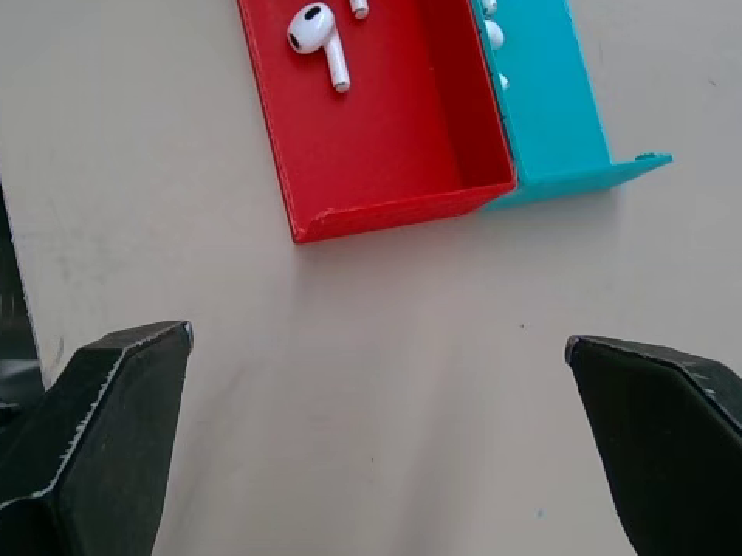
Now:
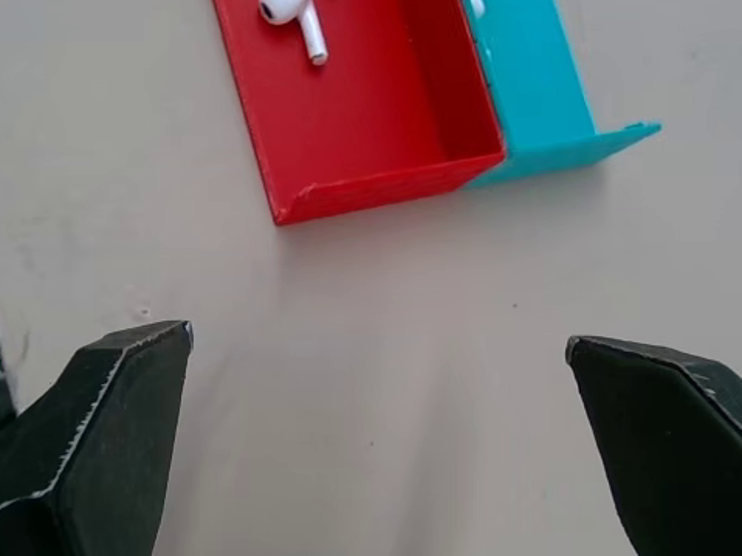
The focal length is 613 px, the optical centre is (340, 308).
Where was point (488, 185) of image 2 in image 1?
[501, 209]
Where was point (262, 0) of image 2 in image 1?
[290, 31]
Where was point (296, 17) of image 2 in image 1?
[322, 47]
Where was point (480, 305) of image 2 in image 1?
[487, 325]
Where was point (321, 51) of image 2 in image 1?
[344, 80]
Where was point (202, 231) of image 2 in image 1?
[225, 247]
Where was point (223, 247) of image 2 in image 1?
[245, 263]
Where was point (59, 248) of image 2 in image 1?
[94, 260]
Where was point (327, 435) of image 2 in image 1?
[334, 444]
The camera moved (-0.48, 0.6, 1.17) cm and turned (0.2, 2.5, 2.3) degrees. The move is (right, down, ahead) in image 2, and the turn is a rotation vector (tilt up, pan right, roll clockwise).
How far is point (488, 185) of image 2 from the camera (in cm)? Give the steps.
Same point in image 1: (501, 209)
Lens distortion: small
Corrected for the turn = (501, 209) rotated by (-0.2, -2.5, -2.3) degrees = (469, 206)
Disparity in y = 206 − 185 = 21 px
Pixels from centre = 206 − 308 = -102 px
Depth = (focal length × move down − pixels from centre × move ahead) / disparity = (613 × 0.6 − (-102) × 1.17) / 21 = (367.8 − (-119.34)) / 21 = 487.14 / 21 = 23.2 cm
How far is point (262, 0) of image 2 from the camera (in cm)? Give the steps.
Same point in image 1: (290, 31)
Lens distortion: small
Corrected for the turn = (290, 31) rotated by (-0.2, -2.5, -2.3) degrees = (252, 35)
Disparity in y = 35 − 0 = 35 px
Pixels from centre = 35 − 308 = -273 px
Depth = (focal length × move down − pixels from centre × move ahead) / disparity = (613 × 0.6 − (-273) × 1.17) / 35 = (367.8 − (-319.41)) / 35 = 687.21 / 35 = 19.6 cm
